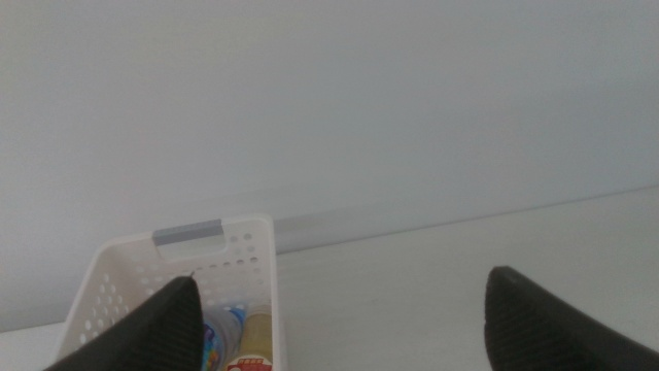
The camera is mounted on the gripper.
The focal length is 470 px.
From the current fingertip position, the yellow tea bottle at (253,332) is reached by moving 8.8 cm to the left, 26.8 cm down and 31.8 cm forward.
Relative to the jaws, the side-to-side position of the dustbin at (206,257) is 14.1 cm to the left.
